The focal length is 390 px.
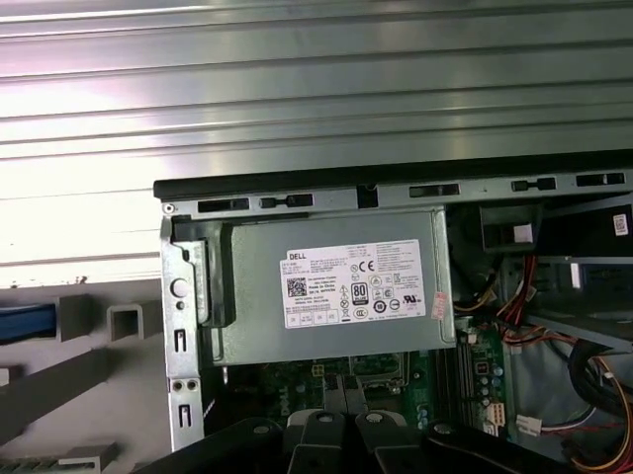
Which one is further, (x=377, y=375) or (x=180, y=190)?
(x=377, y=375)

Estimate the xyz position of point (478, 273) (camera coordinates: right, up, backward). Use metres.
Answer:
(0.152, -0.029, -0.366)

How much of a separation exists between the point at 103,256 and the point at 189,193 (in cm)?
22.1

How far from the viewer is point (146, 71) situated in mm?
382

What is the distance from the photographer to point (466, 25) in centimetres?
39.1

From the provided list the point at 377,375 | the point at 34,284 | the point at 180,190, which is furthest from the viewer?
the point at 34,284

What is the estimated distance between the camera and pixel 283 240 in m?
0.21

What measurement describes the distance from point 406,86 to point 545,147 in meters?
0.15

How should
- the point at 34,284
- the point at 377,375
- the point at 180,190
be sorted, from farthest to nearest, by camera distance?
the point at 34,284
the point at 377,375
the point at 180,190

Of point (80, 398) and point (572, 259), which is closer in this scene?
point (572, 259)

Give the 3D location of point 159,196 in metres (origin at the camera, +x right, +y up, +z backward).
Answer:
(-0.081, 0.024, -0.201)

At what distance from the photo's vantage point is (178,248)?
0.655 feet

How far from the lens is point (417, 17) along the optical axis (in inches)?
15.36

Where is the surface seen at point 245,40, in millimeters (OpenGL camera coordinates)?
(-70, 200, -385)

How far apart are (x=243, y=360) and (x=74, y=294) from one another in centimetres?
24.3

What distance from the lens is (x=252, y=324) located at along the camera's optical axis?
213 millimetres

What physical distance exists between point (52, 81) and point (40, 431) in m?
0.33

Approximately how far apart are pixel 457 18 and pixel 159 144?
32.3 centimetres

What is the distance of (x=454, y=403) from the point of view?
34.8 centimetres

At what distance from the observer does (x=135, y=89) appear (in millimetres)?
381

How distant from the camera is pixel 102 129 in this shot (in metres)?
0.38

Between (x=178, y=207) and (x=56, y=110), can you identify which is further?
(x=56, y=110)

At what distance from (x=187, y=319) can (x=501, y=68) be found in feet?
1.25
